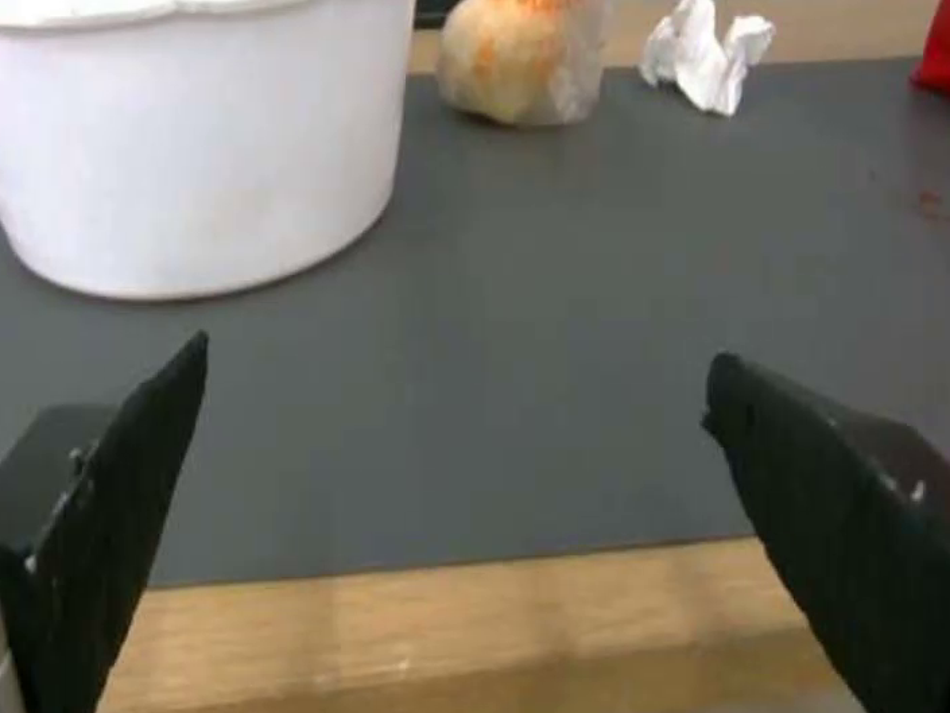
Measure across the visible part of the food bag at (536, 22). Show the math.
Actual size ~ 9.5 cm
Endpoints: (455, 7), (604, 36)
Size in the image = sqrt((604 - 455)**2 + (36 - 7)**2) = 152 px
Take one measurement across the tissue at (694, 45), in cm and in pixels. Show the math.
Actual size ~ 6.6 cm
Endpoints: (657, 26), (746, 71)
Size in the image = sqrt((746 - 657)**2 + (71 - 26)**2) = 100 px
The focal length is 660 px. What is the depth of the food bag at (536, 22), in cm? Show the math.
Depth = focal length * actual size / size in the image = 660 * 9.5 / 152 = 41.2 cm
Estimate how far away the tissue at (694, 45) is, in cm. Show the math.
Depth = focal length * actual size / size in the image = 660 * 6.6 / 100 = 43.6 cm
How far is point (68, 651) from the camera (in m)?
0.083
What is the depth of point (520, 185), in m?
0.348
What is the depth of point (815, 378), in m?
0.227
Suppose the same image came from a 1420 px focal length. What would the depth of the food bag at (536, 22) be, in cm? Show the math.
Depth = focal length * actual size / size in the image = 1420 * 9.5 / 152 = 88.8 cm
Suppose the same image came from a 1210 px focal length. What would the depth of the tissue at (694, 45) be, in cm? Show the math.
Depth = focal length * actual size / size in the image = 1210 * 6.6 / 100 = 79.9 cm
